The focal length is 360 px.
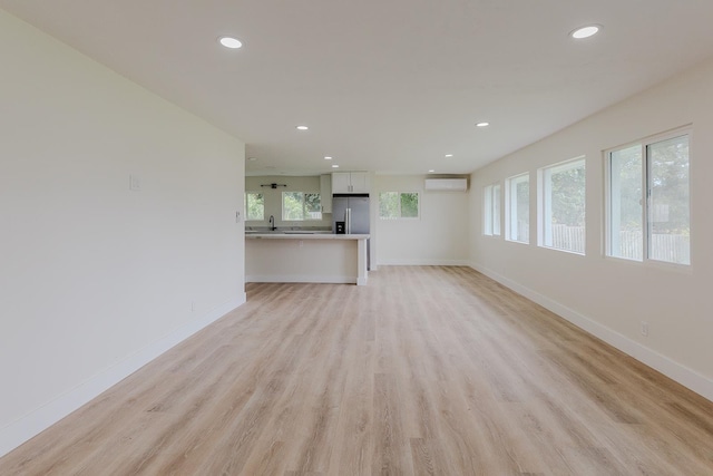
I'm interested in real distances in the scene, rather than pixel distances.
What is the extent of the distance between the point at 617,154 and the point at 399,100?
2.33 m

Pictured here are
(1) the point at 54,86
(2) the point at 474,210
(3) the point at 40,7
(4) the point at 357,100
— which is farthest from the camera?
(2) the point at 474,210

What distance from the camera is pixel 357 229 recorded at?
8.45 metres

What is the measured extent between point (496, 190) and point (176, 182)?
6.38 meters

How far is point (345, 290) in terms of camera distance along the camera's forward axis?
6.26m

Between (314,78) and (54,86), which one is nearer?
(54,86)

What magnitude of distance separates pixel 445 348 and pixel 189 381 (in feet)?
7.37

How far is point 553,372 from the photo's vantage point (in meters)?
2.88

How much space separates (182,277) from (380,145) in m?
3.32

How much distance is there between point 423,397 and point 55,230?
104 inches

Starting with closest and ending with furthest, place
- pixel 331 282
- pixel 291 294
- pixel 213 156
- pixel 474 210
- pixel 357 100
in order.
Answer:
pixel 357 100, pixel 213 156, pixel 291 294, pixel 331 282, pixel 474 210

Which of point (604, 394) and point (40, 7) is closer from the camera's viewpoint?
point (40, 7)

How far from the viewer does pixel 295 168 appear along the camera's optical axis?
788cm

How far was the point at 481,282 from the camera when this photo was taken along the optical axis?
273 inches

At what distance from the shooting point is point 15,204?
1.98 meters

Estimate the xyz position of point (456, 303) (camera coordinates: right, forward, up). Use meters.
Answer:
(1.46, 5.23, -0.96)

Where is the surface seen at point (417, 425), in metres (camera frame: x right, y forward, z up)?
(0.37, 2.15, -1.13)

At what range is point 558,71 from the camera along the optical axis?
8.98 ft

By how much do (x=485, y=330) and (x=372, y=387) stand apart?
1870 mm

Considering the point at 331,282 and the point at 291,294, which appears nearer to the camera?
the point at 291,294

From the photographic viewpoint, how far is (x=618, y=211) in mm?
3670

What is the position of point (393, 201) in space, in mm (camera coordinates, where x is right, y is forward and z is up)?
(996, 9547, 981)

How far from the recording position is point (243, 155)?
206 inches
